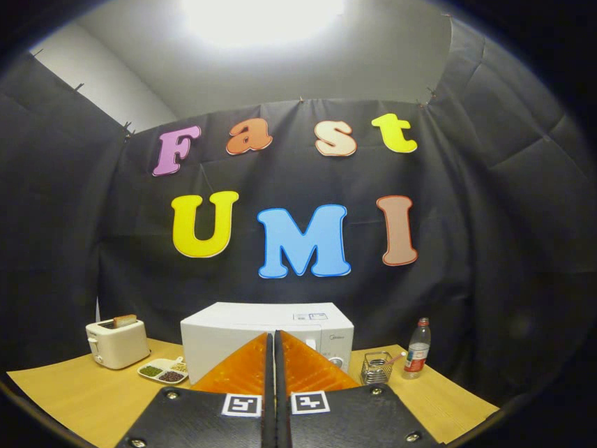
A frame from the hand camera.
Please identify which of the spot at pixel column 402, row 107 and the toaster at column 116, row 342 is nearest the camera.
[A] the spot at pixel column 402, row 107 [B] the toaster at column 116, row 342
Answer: [B]
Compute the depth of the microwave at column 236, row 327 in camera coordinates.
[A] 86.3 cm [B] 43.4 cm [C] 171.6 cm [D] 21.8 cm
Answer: [B]
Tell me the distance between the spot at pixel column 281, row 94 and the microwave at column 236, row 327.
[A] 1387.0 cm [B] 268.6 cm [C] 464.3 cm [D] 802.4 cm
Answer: [B]
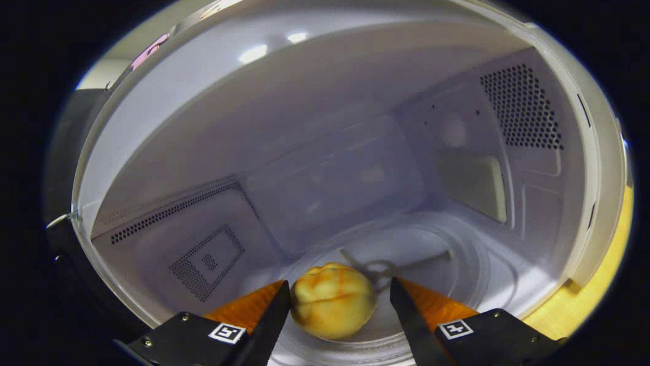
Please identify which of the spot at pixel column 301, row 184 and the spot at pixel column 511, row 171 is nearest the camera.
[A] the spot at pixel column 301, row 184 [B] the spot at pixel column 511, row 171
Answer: [B]
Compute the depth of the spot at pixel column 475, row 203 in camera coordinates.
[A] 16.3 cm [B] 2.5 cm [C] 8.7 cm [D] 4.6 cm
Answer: [A]
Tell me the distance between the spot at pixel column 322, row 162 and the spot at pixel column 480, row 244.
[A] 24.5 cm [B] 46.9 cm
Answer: [A]
